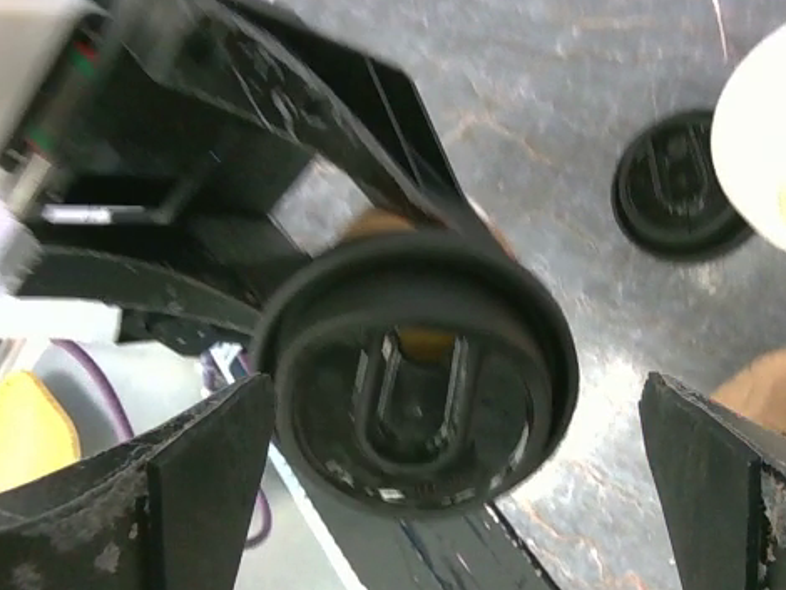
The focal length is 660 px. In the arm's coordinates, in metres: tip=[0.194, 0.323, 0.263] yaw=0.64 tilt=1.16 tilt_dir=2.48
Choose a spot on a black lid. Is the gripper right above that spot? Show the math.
Black lid: pixel (674, 211)
Spot straight below the gripper: (501, 393)
Gap right in the picture ≈ -0.001 m
Gap up in the picture ≈ 0.111 m
Picture right, in the arm's axes = (cos(yaw), sin(yaw)) = (cos(0.64), sin(0.64)) = (0.802, 0.597)
Picture up, in the arm's axes = (-sin(yaw), cos(yaw)) = (-0.597, 0.802)
Move = gap right × picture right + gap up × picture up = -0.001 × (0.802, 0.597) + 0.111 × (-0.597, 0.802) = (-0.067, 0.088) m
Goal = tip + move = (0.194, 0.323) + (-0.067, 0.088) = (0.127, 0.411) m
Length of the move = √((-0.067)² + 0.088²) = 0.111 m
Lined up (within 0.02 m)? 0.111 ≥ 0.02, so no
